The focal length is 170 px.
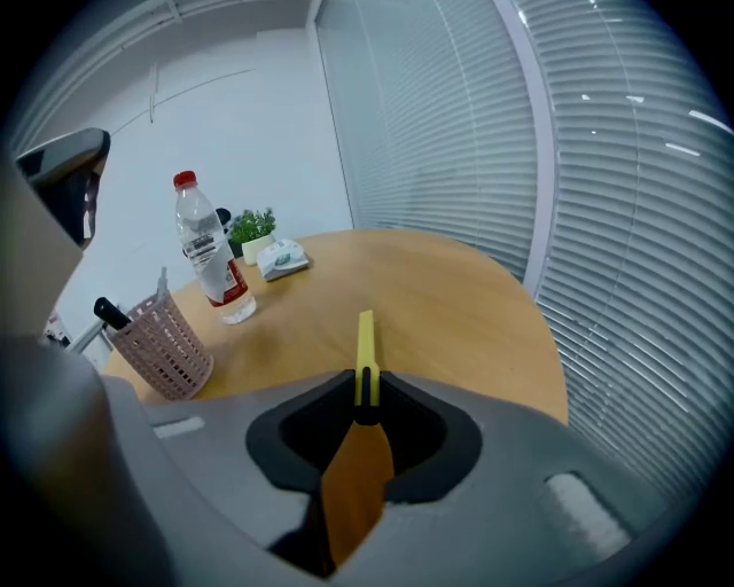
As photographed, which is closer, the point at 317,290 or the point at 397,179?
the point at 317,290

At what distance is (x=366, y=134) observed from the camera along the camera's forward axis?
619 millimetres

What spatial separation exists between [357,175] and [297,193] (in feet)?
1.502

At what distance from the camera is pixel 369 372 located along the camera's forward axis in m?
0.104

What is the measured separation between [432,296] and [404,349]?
9.7 centimetres

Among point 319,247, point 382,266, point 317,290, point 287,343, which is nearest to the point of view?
point 287,343

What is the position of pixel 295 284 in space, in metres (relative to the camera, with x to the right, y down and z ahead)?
(-0.142, -0.012, 0.319)

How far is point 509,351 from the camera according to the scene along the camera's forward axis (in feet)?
0.419

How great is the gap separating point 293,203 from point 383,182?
2.328 ft

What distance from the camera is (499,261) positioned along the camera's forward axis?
1.199 ft

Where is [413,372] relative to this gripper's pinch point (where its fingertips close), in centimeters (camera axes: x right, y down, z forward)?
(4.4, 1.4, 2.7)

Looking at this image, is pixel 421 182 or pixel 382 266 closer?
pixel 382 266

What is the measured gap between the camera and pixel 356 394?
9.5 centimetres

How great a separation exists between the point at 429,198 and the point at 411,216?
124mm

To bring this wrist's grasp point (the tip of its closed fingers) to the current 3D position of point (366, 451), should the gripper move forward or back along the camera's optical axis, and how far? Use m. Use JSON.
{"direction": "back", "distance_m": 0.019}

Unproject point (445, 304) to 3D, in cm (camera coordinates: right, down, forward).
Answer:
(9.5, 1.6, 20.5)

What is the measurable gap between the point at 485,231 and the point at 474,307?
298mm

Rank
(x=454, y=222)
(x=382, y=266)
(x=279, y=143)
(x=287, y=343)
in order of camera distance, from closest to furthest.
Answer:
(x=287, y=343)
(x=382, y=266)
(x=454, y=222)
(x=279, y=143)

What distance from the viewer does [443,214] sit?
473 millimetres

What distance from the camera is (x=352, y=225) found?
3.804ft

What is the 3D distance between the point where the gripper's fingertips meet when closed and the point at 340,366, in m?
0.048

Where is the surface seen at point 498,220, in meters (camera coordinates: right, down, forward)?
(0.298, -0.163, 0.329)

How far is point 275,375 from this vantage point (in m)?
0.144

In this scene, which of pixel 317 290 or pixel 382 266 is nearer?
pixel 317 290

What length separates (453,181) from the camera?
0.387m

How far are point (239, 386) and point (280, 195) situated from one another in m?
1.247

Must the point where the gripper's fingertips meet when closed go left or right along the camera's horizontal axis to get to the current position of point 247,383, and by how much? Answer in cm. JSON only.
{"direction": "left", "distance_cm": 11.2}
